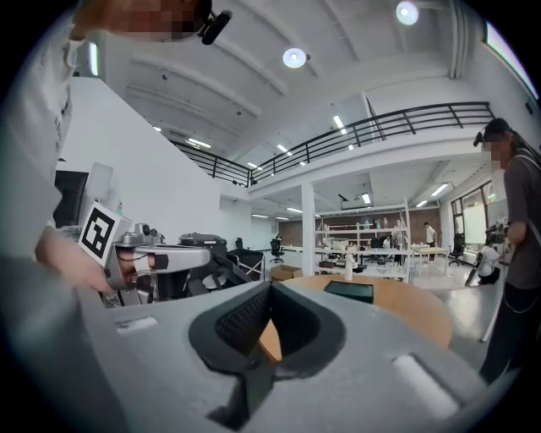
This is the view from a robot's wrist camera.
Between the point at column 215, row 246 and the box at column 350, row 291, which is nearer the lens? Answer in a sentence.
The nearer one is the box at column 350, row 291.
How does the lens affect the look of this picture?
The wide fisheye lens bends straight lines and leaves the corners dark.
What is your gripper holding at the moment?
Nothing
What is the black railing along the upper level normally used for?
It keeps people from falling off the edge of the upper floor.
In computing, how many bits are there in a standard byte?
Eight bits
